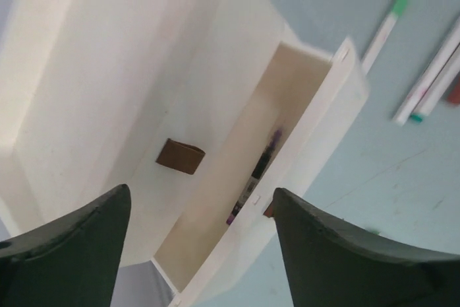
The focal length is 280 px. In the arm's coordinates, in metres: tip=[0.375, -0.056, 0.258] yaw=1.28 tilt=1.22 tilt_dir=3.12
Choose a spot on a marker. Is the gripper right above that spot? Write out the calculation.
Marker: at (439, 64)
Going straight down, the gripper lands at: (320, 214)
Gap right in the image ≈ 0.135 m
Gap up in the image ≈ 0.139 m
Image right, in the arm's axes = (cos(yaw), sin(yaw)) = (cos(1.28), sin(1.28)) = (0.287, 0.958)
Image up, in the arm's axes = (-sin(yaw), cos(yaw)) = (-0.958, 0.287)
Move = gap right * image right + gap up * image up = 0.135 * (0.287, 0.958) + 0.139 * (-0.958, 0.287) = (-0.094, 0.169) m
New position = tip + move = (0.375, -0.056) + (-0.094, 0.169) = (0.281, 0.113) m
Length of the move = sqrt((-0.094)^2 + 0.169^2) = 0.193 m
Lined up (within 0.02 m)? 0.193 >= 0.02, so no
